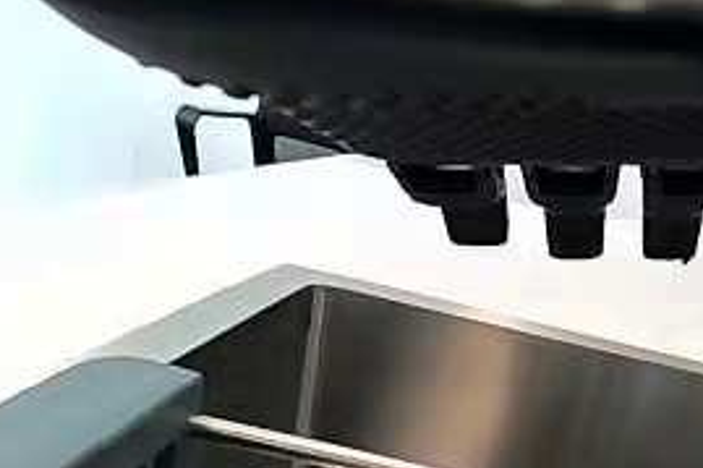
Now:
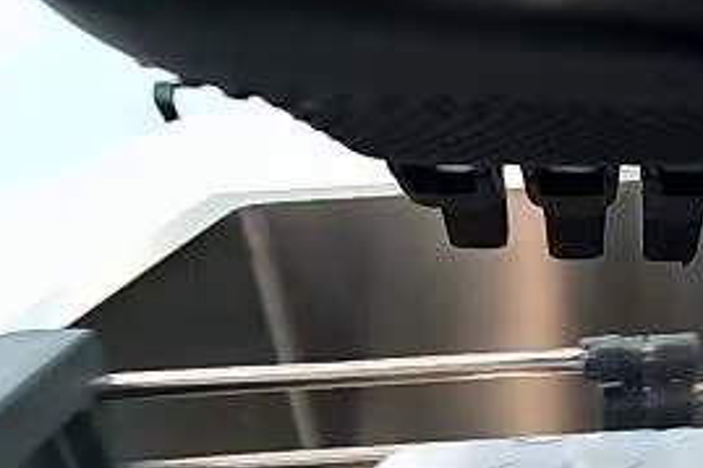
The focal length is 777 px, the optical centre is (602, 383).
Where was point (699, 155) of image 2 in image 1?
on the gripper
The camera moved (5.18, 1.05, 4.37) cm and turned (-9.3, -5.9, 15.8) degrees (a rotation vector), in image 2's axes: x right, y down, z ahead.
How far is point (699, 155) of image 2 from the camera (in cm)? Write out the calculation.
Same point in image 1: it moves with the camera, so can't triangulate
Depth by eye ≈ 6.7 cm
